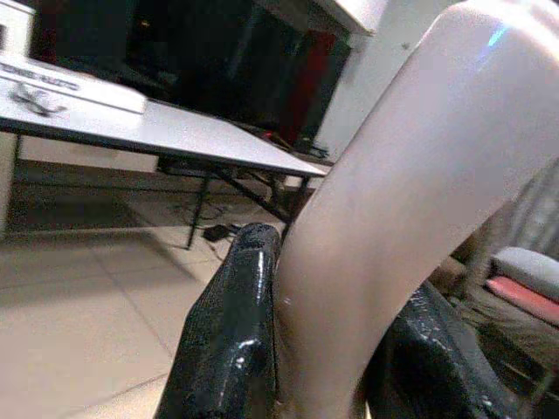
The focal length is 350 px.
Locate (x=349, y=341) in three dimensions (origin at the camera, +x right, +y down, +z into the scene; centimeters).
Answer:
(1.2, 2.4, 6.2)

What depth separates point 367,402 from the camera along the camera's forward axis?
7.0 centimetres

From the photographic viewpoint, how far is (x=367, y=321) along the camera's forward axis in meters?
0.061

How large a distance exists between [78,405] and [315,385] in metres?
1.007

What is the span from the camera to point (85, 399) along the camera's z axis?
0.849m

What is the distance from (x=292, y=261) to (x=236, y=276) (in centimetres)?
1.1

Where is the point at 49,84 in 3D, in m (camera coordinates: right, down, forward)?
(-0.577, -0.305, 0.885)

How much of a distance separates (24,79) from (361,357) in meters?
1.068

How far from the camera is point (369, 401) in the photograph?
6.8cm

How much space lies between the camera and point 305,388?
65 mm

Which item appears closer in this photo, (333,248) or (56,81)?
(333,248)

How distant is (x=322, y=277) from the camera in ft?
0.199

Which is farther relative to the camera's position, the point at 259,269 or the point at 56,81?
the point at 56,81

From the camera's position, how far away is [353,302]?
60 millimetres

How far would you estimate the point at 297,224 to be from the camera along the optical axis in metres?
0.070

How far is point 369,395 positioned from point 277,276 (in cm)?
2.9

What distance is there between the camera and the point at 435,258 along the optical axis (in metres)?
0.061

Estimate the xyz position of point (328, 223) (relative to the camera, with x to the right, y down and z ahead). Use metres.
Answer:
(0.008, 0.003, 0.059)
